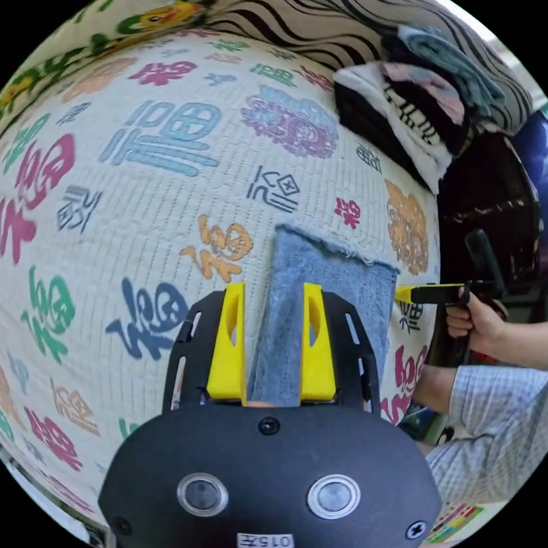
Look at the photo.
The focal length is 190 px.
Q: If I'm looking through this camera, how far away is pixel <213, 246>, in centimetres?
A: ~16.3 centimetres
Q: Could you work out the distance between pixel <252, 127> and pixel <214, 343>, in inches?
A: ~9.5 inches
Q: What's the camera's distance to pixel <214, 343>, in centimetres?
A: ~7.8 centimetres
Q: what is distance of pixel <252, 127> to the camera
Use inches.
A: ~7.4 inches
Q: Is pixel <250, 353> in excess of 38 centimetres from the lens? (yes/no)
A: no
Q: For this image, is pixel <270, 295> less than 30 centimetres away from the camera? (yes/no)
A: yes
